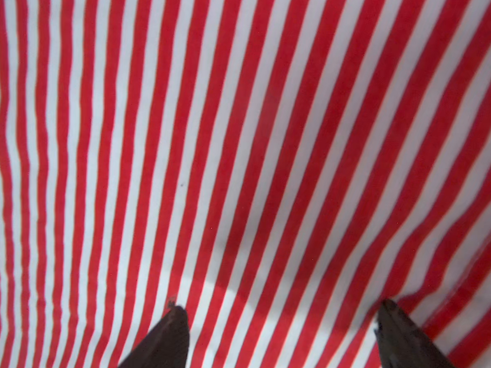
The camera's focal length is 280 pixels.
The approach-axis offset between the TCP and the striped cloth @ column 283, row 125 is 26mm.
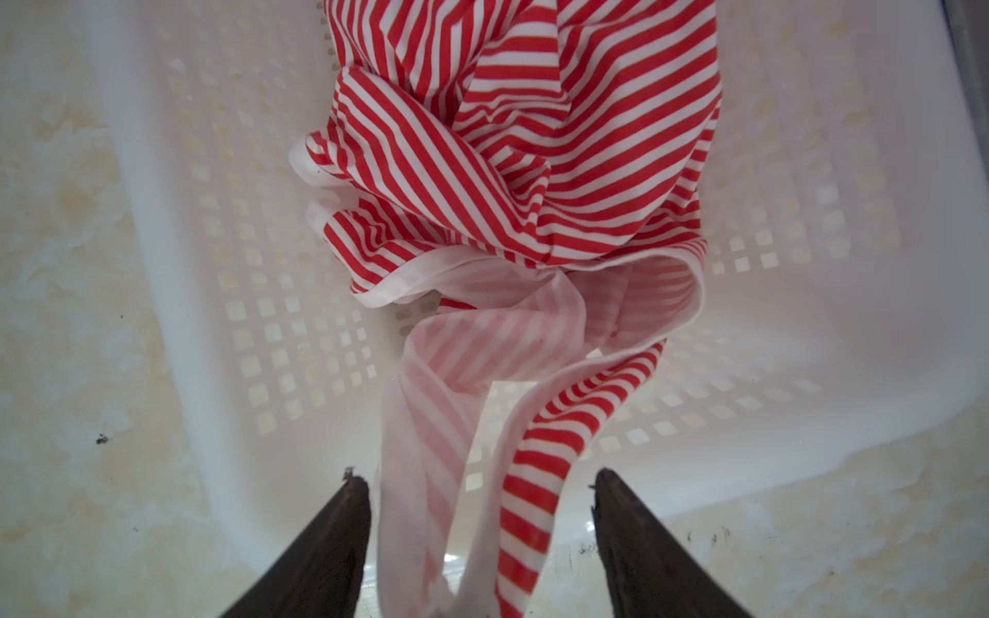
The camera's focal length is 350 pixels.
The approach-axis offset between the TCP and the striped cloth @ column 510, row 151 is 110mm.
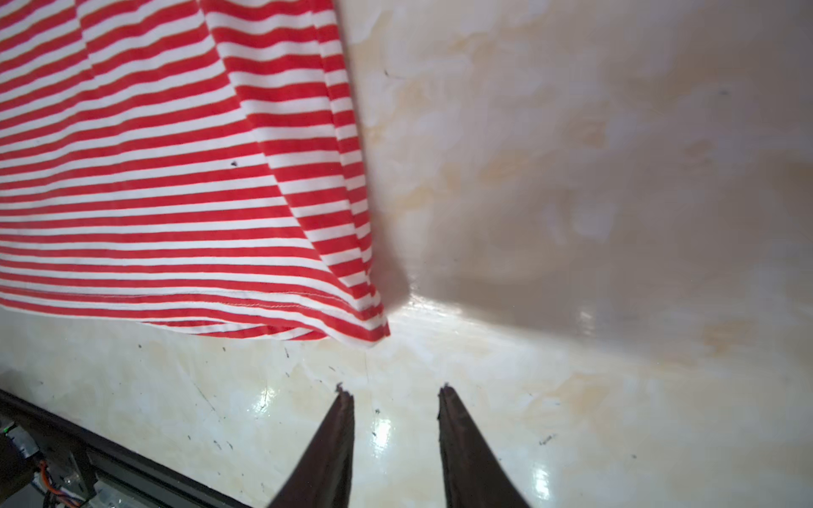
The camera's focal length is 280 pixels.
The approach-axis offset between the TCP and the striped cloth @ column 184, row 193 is 80mm.
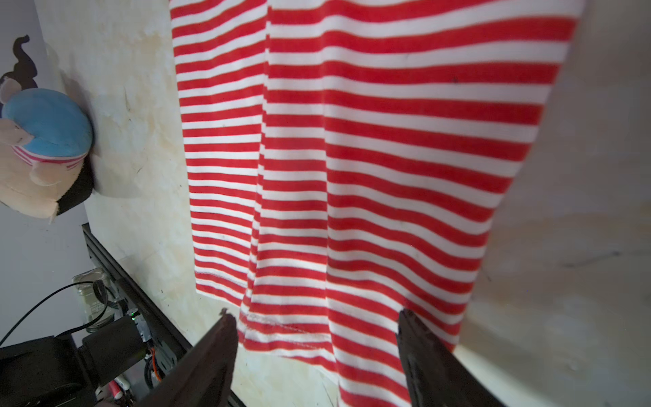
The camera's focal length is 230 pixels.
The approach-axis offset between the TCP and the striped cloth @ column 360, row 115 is 31mm.
